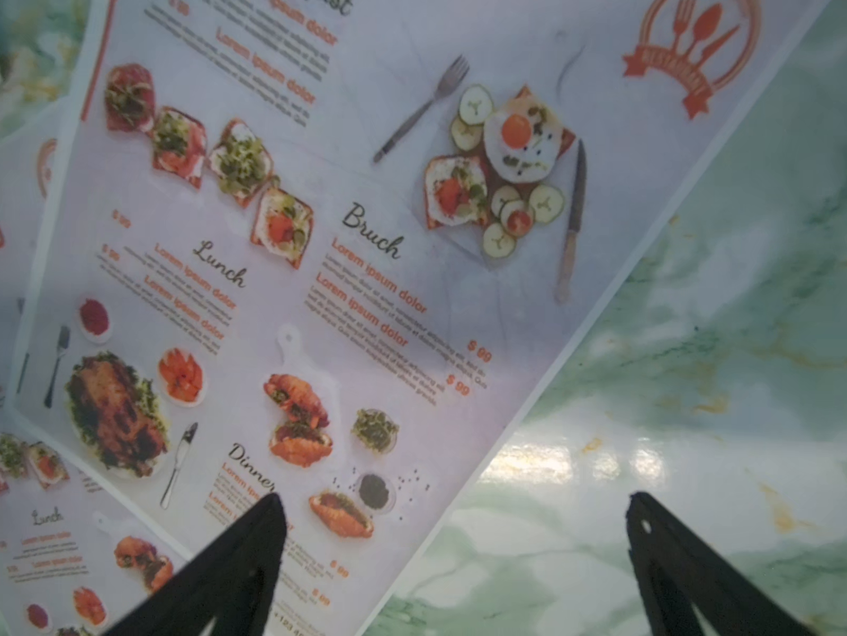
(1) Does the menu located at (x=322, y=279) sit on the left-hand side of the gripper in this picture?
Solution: yes
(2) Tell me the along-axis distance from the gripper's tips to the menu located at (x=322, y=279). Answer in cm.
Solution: 5.9
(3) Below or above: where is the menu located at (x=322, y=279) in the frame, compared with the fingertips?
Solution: above
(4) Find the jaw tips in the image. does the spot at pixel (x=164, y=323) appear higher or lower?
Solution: higher
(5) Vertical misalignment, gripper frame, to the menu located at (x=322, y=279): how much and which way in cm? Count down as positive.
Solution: -3.9
